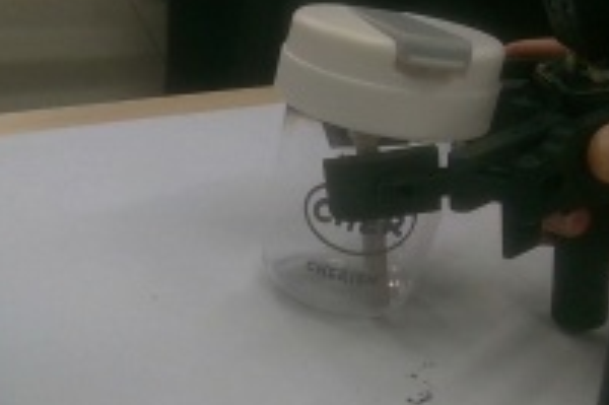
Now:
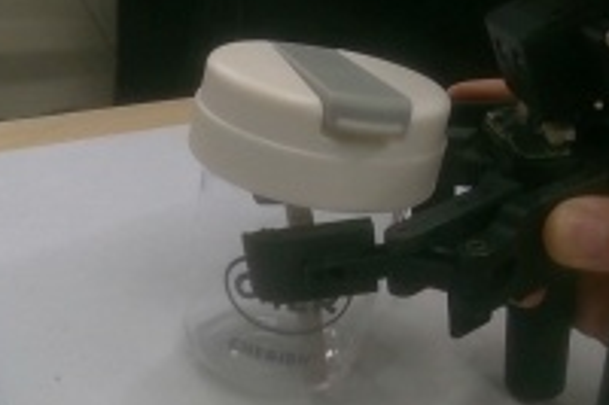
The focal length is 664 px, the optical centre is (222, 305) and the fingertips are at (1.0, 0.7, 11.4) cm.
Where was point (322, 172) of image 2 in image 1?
[394, 103]
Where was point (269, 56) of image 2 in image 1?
[345, 13]
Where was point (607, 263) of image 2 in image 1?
out of view
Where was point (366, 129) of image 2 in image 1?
[434, 64]
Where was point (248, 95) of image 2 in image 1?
[331, 40]
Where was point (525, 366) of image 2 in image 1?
[570, 296]
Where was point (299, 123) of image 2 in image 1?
[376, 61]
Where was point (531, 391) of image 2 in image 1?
[576, 319]
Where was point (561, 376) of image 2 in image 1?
[604, 306]
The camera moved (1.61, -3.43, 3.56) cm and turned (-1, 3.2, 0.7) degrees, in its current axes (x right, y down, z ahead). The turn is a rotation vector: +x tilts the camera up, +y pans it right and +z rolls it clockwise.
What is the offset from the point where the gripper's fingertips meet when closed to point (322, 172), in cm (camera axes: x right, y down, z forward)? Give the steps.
Same point in image 1: (394, 103)
Lens distortion: small
Corrected for the turn = (394, 103) rotated by (1, -3.2, -0.7) degrees = (353, 91)
Parallax in y = 91 − 172 = -81 px
Pixels from centre = 91 − 305 = -214 px
Depth = (focal length × move down − pixels from centre × move ahead) / parallax = (664 × (-3.43) − (-214) × 3.56) / (-81) = (-2277.52 − (-761.84)) / (-81) = -1515.68 / (-81) = 18.7 cm
Right of the camera = (x − centre x) × depth / focal length = (322 − 222) × 18.7 / 664 = 2.8 cm
Down from the camera = (y − centre y) × depth / focal length = (172 − 305) × 18.7 / 664 = -3.7 cm
Offset = (right, down, depth) − fingertips = (2.8, -3.7, 18.7) − (1.0, 0.7, 11.4) = (1.8, -4.4, 7.3) cm
Is that point where the fingertips would close? no
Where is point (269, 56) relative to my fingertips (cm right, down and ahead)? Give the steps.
Same point in image 1: (345, 13)
Lens distortion: small
Corrected for the turn = (345, 13) rotated by (1, -3.2, -0.7) degrees = (304, 0)
Parallax in y = 0 − 56 = -56 px
Pixels from centre = 0 − 305 = -305 px
Depth = (focal length × move down − pixels from centre × move ahead) / parallax = (664 × (-3.43) − (-305) × 3.56) / (-56) = (-2277.52 − (-1085.8)) / (-56) = -1191.72 / (-56) = 21.3 cm
Right of the camera = (x − centre x) × depth / focal length = (269 − 222) × 21.3 / 664 = 1.5 cm
Down from the camera = (y − centre y) × depth / focal length = (56 − 305) × 21.3 / 664 = -8.0 cm
Offset = (right, down, depth) − fingertips = (1.5, -8.0, 21.3) − (1.0, 0.7, 11.4) = (0.5, -8.7, 9.9) cm
Is that point where the fingertips would close? no
